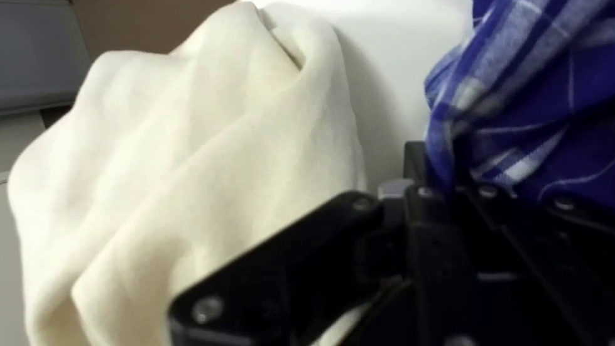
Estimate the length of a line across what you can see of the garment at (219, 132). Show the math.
Actual span ≈ 21.3 cm
Endpoints: (24, 286), (337, 40)
Span in pixels = sqrt((337 - 24)^2 + (286 - 40)^2) = 398 px
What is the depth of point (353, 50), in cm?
29.3
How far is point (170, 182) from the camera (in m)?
0.20
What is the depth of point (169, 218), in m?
0.20
